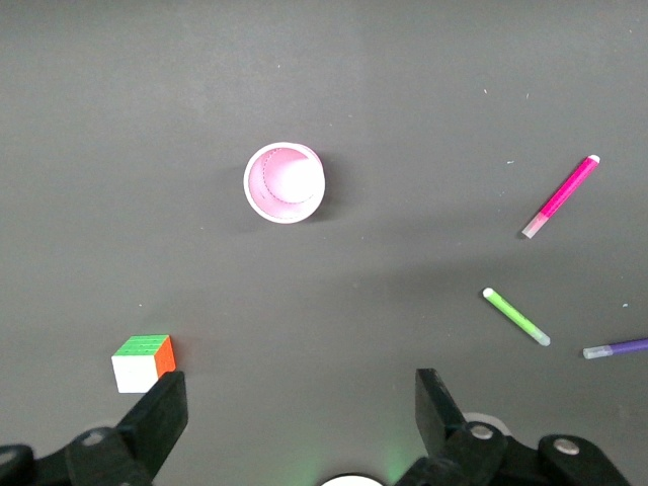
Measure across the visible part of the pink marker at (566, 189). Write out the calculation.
True size ≈ 13.4 cm
Opposite edges: (525, 234), (597, 156)
Apparent size = sqrt((597 - 525)^2 + (234 - 156)^2) = 106 px
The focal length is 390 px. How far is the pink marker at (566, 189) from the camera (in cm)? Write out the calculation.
Distance from the camera = focal length * true size / apparent size = 390 * 13.4 / 106 = 49.3 cm
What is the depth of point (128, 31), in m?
0.481
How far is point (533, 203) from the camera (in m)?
0.534
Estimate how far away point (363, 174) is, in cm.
52.6
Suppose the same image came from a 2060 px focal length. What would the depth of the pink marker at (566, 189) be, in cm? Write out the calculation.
Distance from the camera = focal length * true size / apparent size = 2060 * 13.4 / 106 = 260.4 cm
